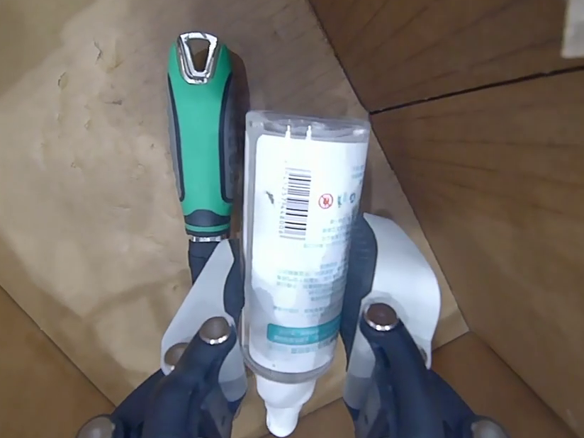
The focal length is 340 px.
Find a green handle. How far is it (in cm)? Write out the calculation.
Pixel: (200, 117)
Edge pixels: (197, 32), (207, 237)
Span in the image = √((207 − 197)² + (237 − 32)²) = 205 px
Physical span ≈ 8.9 cm
Depth = focal length × physical span / span in the image = 340 × 8.9 / 205 = 14.8 cm
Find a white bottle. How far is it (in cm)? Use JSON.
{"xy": [305, 169], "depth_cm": 10.8}
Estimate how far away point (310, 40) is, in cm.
16.5
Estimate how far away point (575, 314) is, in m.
0.087
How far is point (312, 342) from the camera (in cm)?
11.5
